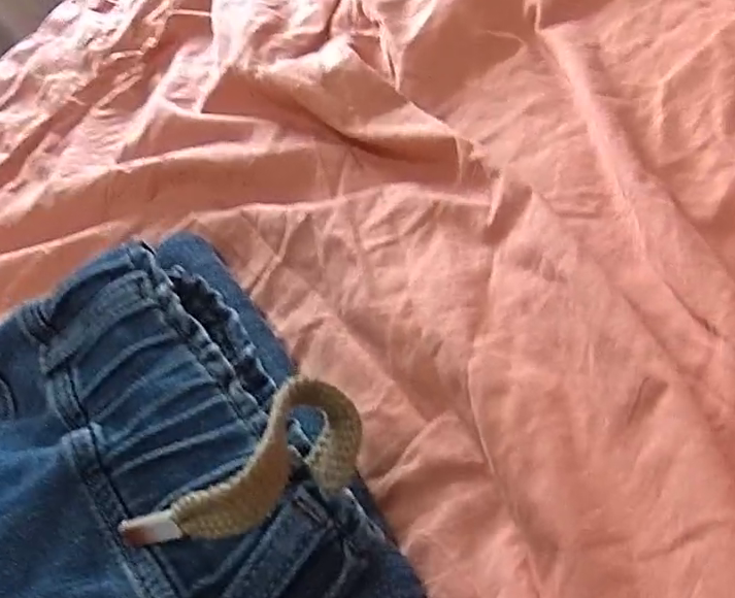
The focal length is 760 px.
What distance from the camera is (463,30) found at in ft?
1.203

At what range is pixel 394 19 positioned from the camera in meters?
0.399

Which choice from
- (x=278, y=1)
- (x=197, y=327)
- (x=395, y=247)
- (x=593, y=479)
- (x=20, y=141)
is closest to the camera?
(x=593, y=479)

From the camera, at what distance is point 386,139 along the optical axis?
13.03 inches

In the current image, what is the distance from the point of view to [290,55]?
0.427 metres

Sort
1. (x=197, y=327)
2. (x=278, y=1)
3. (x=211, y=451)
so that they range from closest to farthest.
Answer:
(x=211, y=451) → (x=197, y=327) → (x=278, y=1)

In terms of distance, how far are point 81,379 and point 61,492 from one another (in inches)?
1.79

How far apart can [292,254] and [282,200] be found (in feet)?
0.146

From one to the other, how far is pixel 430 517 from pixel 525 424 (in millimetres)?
38

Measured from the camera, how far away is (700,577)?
14.8cm

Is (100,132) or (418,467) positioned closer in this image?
(418,467)

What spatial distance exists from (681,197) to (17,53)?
85.3cm

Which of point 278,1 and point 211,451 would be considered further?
point 278,1

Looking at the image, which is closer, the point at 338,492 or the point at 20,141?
the point at 338,492

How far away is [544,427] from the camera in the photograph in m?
0.203

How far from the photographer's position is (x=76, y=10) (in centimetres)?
82.7

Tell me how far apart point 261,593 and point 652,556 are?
96mm

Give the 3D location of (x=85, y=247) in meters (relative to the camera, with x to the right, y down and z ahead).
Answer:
(-0.159, -0.032, 0.414)

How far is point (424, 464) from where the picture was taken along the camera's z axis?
224mm

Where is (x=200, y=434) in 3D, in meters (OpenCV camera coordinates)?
(-0.049, 0.040, 0.221)

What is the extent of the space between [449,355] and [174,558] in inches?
4.10

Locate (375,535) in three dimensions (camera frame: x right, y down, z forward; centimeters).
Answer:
(0.3, 6.2, 19.5)

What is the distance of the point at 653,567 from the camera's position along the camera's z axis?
159 millimetres
